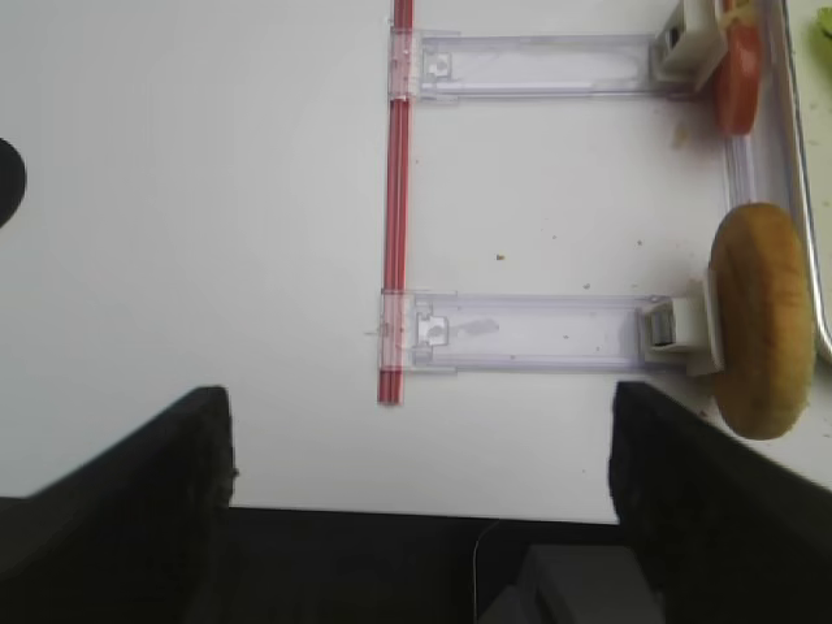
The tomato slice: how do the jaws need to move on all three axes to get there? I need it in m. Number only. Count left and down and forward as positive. -0.133, -0.056, 0.172
